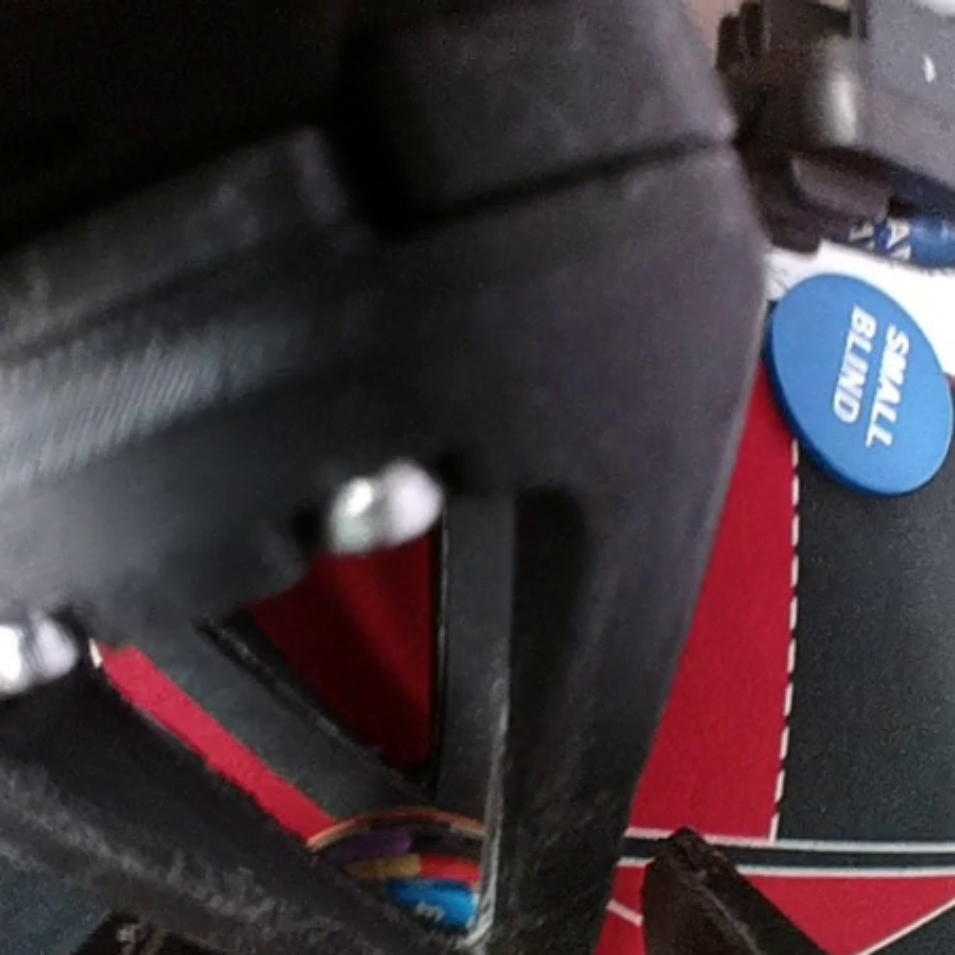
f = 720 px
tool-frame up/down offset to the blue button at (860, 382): up by 5.5 centimeters
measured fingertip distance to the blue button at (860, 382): 12.0 centimeters
